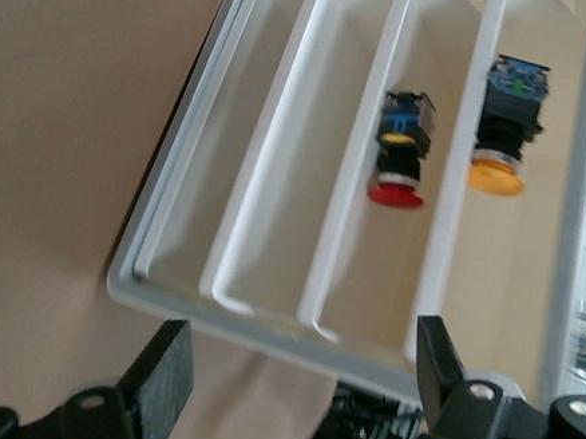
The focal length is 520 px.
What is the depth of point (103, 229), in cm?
35.7
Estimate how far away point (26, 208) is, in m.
0.304
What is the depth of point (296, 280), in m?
0.331
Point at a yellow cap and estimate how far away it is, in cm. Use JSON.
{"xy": [493, 177], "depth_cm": 29.9}
